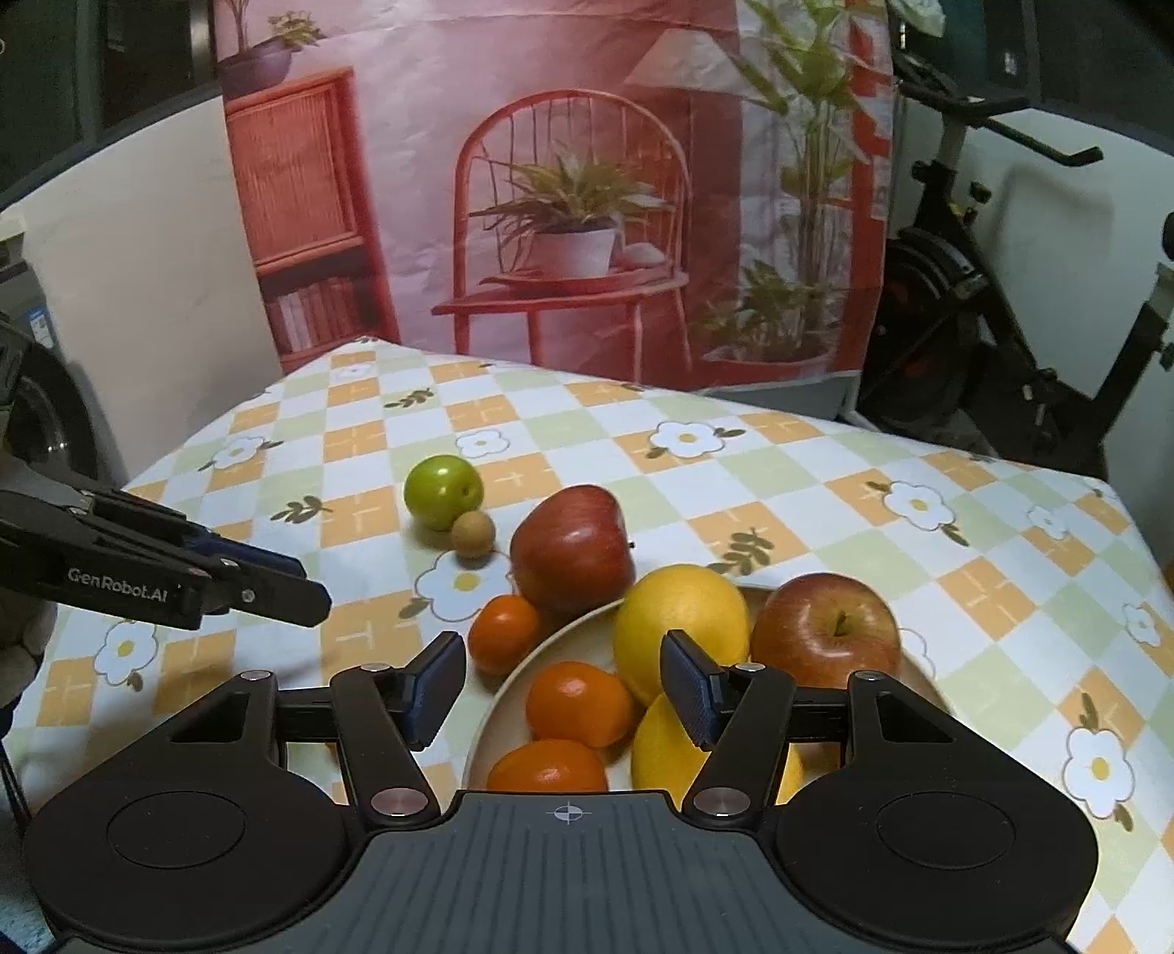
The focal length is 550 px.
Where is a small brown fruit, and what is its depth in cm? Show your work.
Location: (472, 534)
Endpoints: (471, 512), (473, 562)
Apparent size = √((473 - 471)² + (562 - 512)²) = 50 px
True size ≈ 2.8 cm
Distance = focal length × true size / apparent size = 550 × 2.8 / 50 = 30.8 cm
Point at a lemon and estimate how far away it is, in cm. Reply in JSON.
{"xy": [661, 749], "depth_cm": 16.9}
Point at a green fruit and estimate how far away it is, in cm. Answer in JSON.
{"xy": [442, 490], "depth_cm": 30.8}
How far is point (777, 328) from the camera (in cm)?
102.6
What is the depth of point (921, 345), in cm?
101.3
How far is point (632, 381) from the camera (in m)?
1.015
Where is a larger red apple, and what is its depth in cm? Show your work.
Location: (573, 547)
Endpoints: (511, 582), (625, 527)
Apparent size = √((625 - 511)² + (582 - 527)²) = 127 px
True size ≈ 5.8 cm
Distance = focal length × true size / apparent size = 550 × 5.8 / 127 = 25.1 cm
